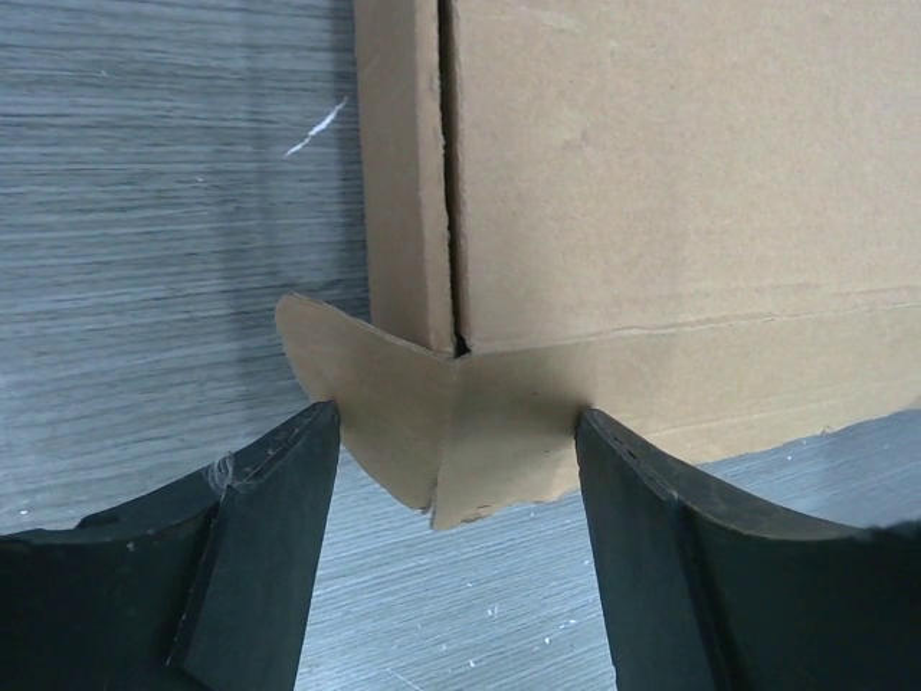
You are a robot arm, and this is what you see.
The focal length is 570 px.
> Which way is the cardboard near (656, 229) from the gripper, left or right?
Right.
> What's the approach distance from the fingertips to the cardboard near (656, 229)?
2.8cm.
